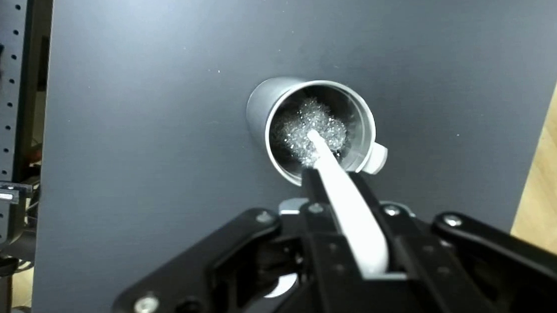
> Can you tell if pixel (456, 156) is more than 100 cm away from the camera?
no
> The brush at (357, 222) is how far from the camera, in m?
0.126 m
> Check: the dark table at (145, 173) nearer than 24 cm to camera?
no
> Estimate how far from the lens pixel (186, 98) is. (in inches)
19.0 in
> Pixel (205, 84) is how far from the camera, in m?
0.483 m
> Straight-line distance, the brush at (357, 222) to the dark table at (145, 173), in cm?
42.5 cm
